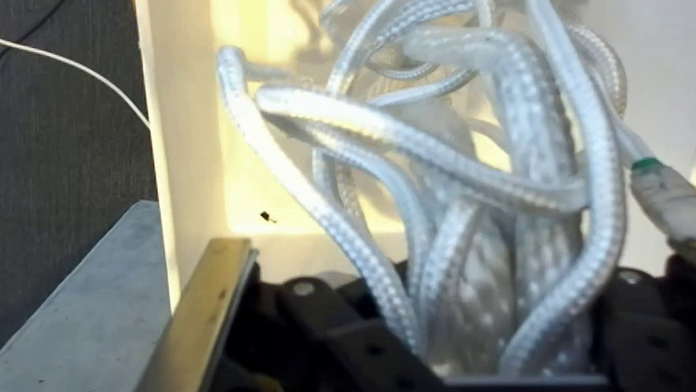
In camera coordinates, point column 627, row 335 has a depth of 9.9 cm.
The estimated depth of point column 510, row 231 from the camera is 13.8 cm.
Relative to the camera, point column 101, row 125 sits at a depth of 115.5 cm.
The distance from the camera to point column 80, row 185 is 119.4 cm.
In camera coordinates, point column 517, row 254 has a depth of 13.6 cm.
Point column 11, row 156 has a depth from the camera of 117.0 cm.
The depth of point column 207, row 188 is 39.5 cm.
